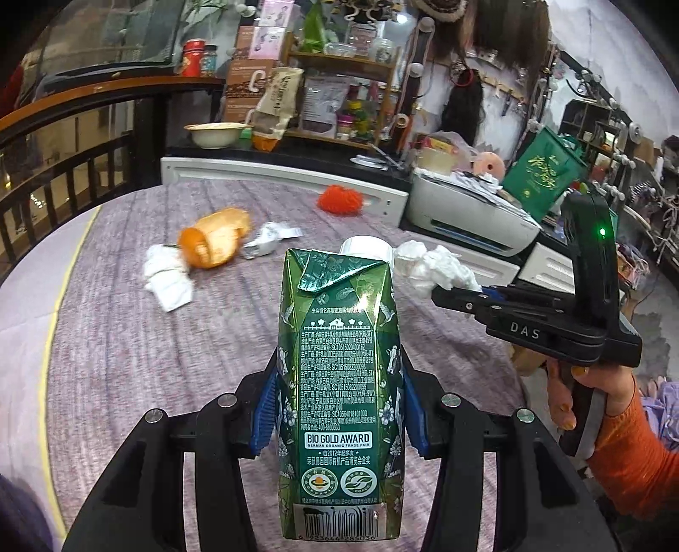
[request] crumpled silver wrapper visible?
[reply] Yes
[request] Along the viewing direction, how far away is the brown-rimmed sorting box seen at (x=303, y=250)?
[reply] I can't spot any brown-rimmed sorting box.
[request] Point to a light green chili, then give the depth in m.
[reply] I can't answer that: there isn't a light green chili in the photo.
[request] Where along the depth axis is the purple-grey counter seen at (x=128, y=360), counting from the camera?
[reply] 0.162 m, roughly.
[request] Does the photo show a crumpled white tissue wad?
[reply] Yes
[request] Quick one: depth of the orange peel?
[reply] It's roughly 0.264 m from the lens.
